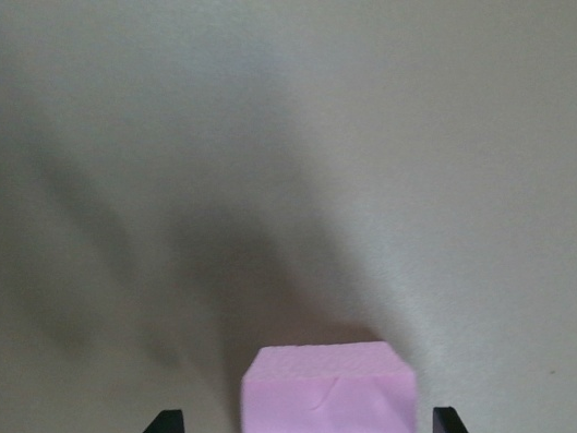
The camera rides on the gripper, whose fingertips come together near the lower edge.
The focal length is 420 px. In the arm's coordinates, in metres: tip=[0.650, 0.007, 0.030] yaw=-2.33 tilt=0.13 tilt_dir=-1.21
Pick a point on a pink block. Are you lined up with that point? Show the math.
Pink block: pixel (328, 409)
Where the gripper would land: (309, 417)
Error right in the picture ≈ 0.007 m
Error up in the picture ≈ 0.010 m
Picture right, in the arm's axes = (cos(yaw), sin(yaw)) = (cos(-2.33), sin(-2.33)) = (-0.688, -0.725)
Picture up, in the arm's axes = (-sin(yaw), cos(yaw)) = (0.725, -0.688)
Move = error right × picture right + error up × picture up = 0.007 × (-0.688, -0.725) + 0.010 × (0.725, -0.688) = (0.002, -0.012) m
New position = tip + move = (0.650, 0.007) + (0.002, -0.012) = (0.652, -0.005) m
Distance to move = √(0.002² + (-0.012)²) = 0.012 m
Lined up (within 0.02 m)? 0.012 < 0.02, so yes
